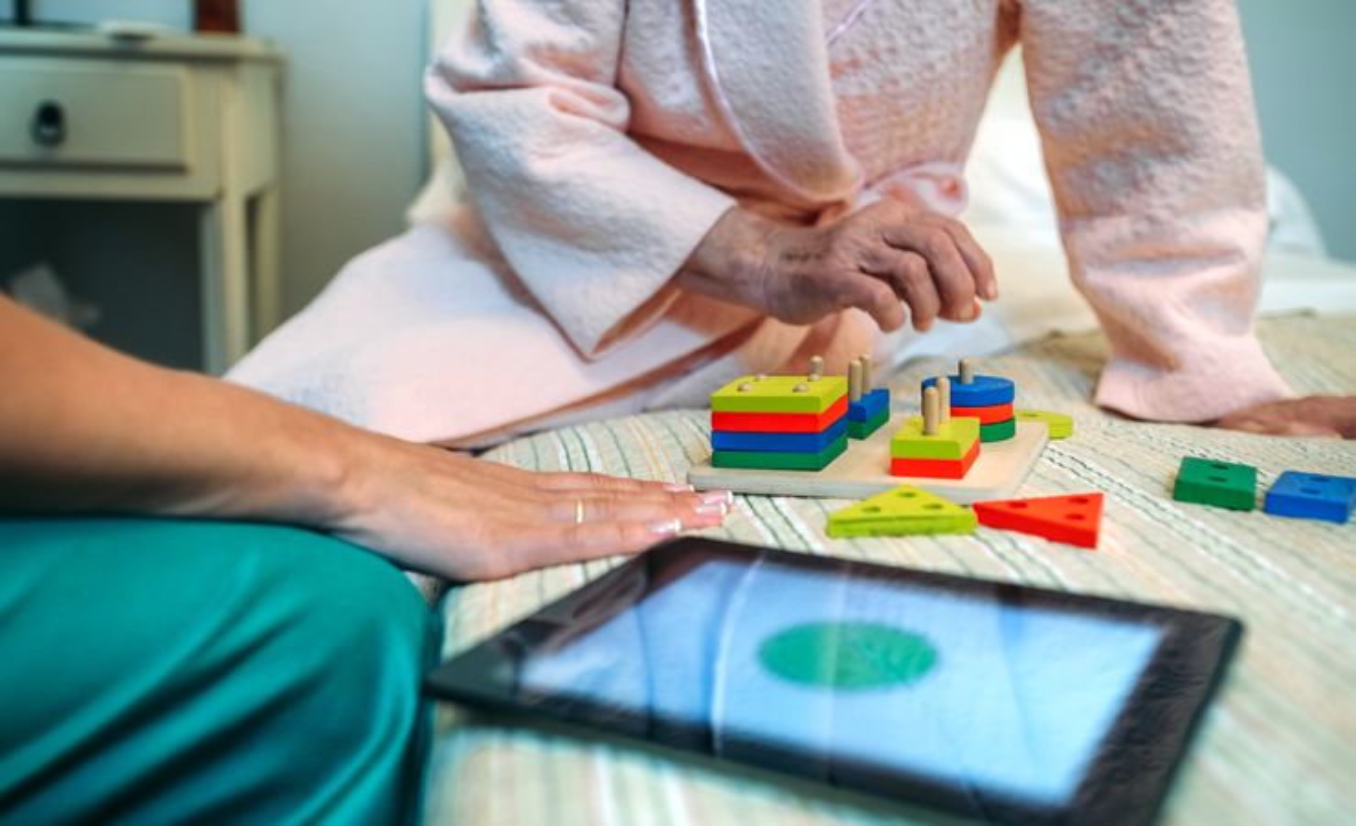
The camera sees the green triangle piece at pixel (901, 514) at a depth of 98.5 cm.
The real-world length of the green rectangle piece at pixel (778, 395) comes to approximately 6.9 cm.
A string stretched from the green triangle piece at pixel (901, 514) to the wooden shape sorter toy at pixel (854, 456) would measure 11.7 cm.
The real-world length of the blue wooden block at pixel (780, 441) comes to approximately 6.9 cm.
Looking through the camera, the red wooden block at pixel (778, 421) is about 106.9 cm away.
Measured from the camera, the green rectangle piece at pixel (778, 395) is 106.6 cm away.
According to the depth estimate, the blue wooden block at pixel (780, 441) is 107.0 cm from the camera.
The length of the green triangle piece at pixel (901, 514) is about 6.7 cm.
